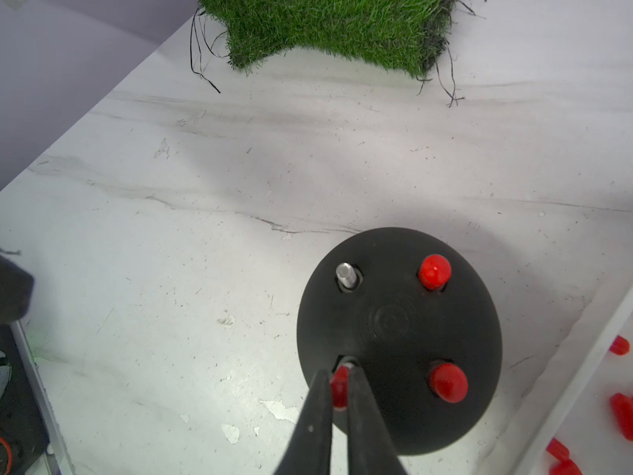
depth reading for the spot at 455,384 ... 94 millimeters.
the spot at 287,324 depth estimate ... 247 millimeters.
the spot at 85,433 distance from viewpoint ... 266 millimeters.
the spot at 426,87 or the spot at 156,164 nearer camera ... The spot at 426,87.
the spot at 74,42 depth (from camera) ... 424 millimeters.
spatial distance the spot at 426,87 to the spot at 287,324 ... 278 millimeters.
